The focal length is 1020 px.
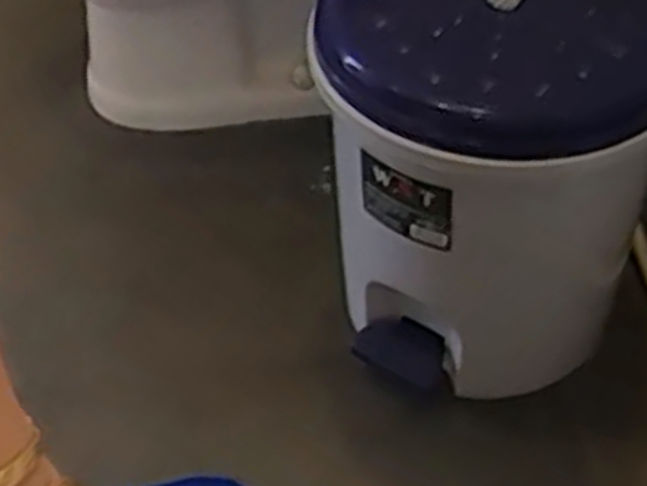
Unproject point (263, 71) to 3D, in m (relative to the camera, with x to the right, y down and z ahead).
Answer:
(-0.061, -0.176, 1.049)

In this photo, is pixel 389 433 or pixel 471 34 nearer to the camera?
pixel 471 34

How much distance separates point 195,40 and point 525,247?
1.619ft

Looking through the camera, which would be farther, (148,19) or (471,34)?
(148,19)

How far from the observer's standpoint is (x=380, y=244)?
762 mm

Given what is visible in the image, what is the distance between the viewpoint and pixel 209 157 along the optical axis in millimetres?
1070

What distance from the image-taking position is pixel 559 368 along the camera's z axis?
868 mm

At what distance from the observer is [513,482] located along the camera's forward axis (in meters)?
0.812

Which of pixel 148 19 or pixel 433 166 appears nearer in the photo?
pixel 433 166

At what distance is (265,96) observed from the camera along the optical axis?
1072mm

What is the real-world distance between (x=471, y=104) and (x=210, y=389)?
0.394 meters

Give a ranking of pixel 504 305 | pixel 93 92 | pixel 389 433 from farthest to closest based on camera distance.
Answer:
pixel 93 92
pixel 389 433
pixel 504 305

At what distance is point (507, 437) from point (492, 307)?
0.467ft

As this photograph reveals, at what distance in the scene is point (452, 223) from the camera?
694mm

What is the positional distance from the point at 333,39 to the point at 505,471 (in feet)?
1.233

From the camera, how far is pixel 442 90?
62.7cm

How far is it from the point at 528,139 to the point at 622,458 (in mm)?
325

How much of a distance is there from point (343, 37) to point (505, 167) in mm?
143

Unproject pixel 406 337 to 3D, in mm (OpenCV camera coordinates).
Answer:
(70, 79, 856)

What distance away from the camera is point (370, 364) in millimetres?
865

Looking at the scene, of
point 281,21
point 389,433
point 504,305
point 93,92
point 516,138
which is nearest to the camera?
point 516,138

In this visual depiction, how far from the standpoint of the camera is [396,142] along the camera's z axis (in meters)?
0.648

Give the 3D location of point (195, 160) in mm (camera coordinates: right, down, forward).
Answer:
(-133, -86, 1070)
